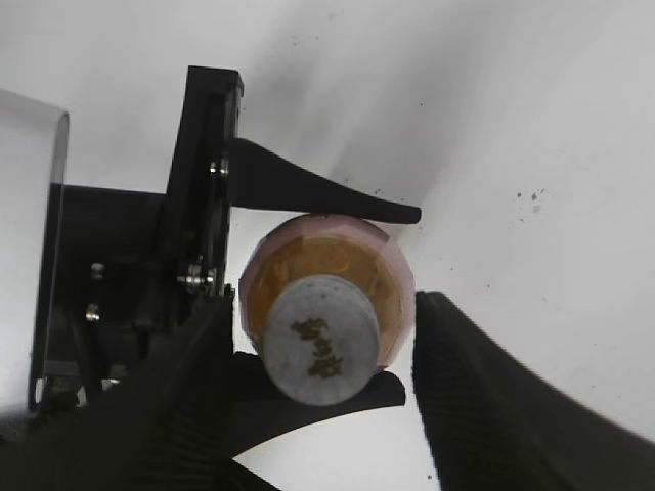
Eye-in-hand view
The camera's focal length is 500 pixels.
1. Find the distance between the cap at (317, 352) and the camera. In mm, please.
119 millimetres
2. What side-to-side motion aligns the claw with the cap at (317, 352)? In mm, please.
Left 2 millimetres
